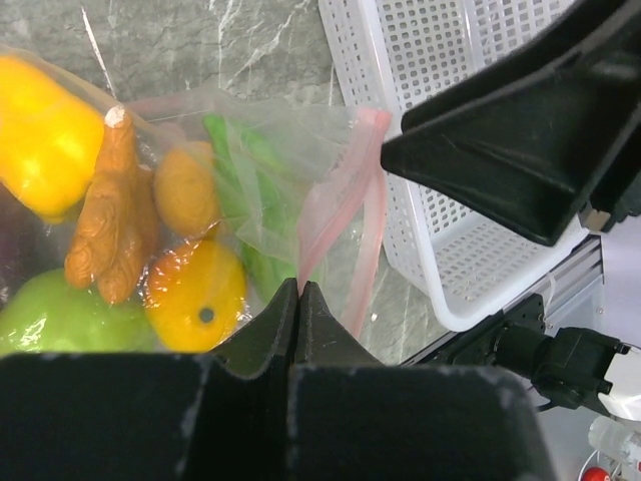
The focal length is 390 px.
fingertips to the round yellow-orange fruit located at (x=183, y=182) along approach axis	0.09 m
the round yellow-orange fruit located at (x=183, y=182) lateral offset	0.08 m to the left
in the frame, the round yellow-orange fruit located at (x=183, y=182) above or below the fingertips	above
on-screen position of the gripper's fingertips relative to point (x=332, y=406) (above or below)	above
